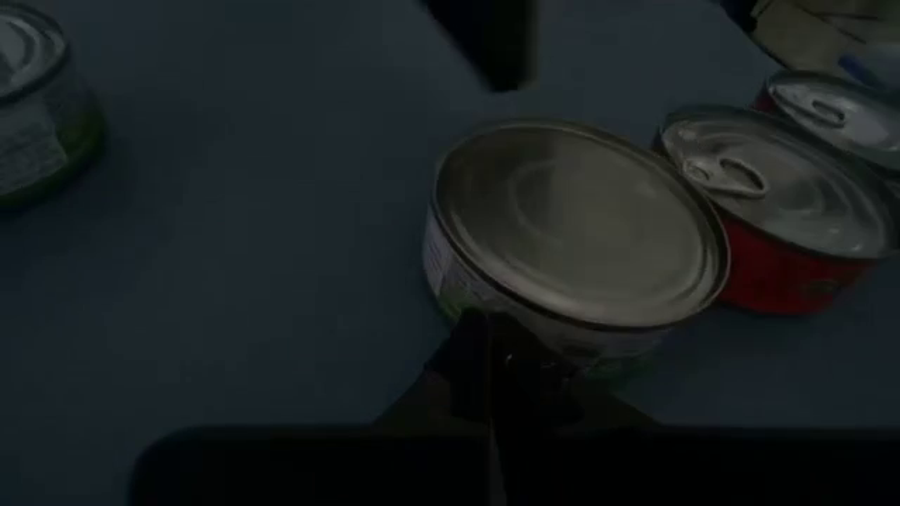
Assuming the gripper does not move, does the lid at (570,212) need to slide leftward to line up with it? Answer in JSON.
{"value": true}
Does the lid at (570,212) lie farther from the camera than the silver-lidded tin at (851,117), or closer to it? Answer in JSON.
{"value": "closer"}
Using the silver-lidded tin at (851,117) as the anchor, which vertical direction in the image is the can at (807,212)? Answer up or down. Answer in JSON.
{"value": "down"}
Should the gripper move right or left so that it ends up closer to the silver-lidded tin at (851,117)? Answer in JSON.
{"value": "right"}
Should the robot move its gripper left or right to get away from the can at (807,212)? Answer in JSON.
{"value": "left"}
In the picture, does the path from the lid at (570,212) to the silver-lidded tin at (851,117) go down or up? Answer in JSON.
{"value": "up"}
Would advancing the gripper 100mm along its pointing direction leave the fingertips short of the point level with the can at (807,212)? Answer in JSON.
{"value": false}
